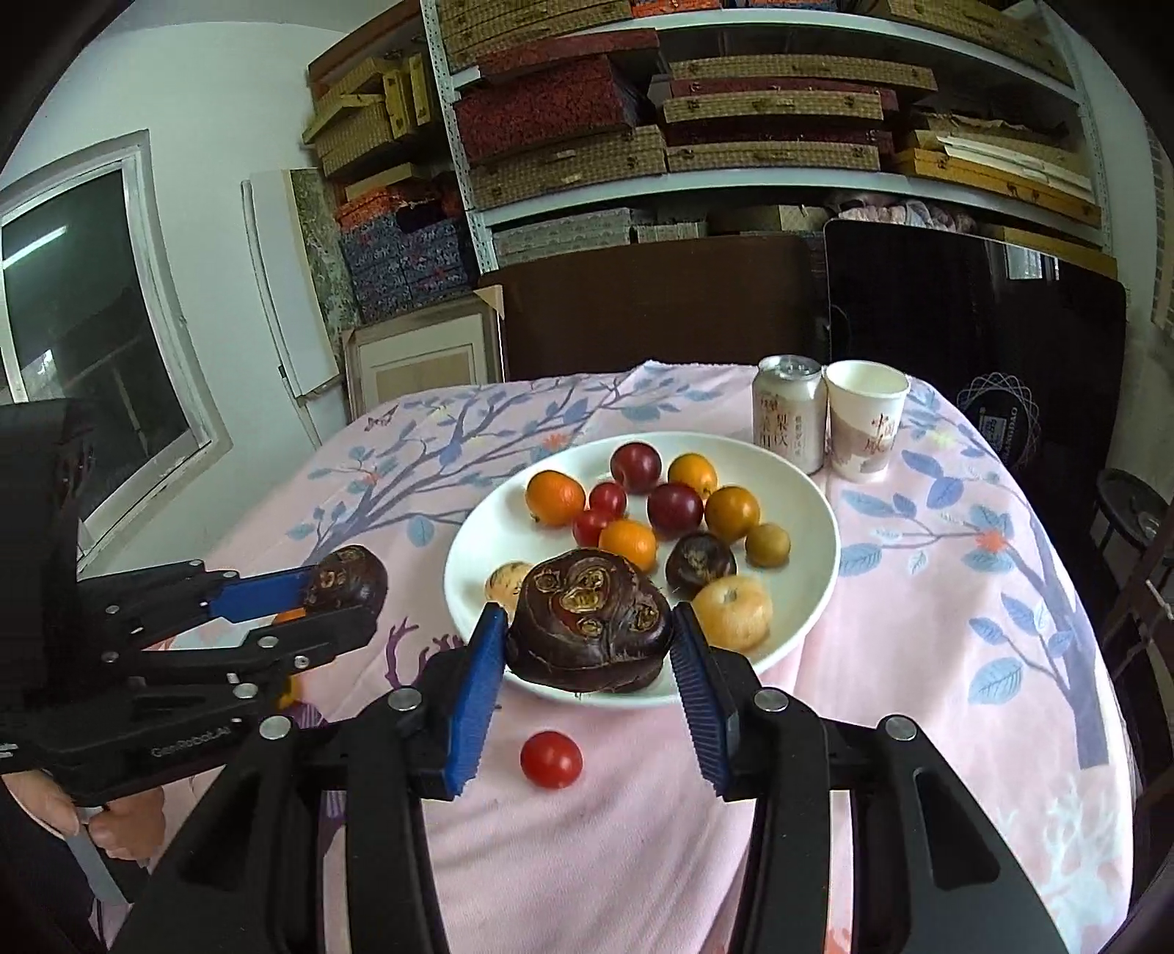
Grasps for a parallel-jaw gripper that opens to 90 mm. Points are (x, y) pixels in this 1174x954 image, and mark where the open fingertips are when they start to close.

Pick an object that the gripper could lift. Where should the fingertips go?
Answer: [[551, 806], [557, 727]]

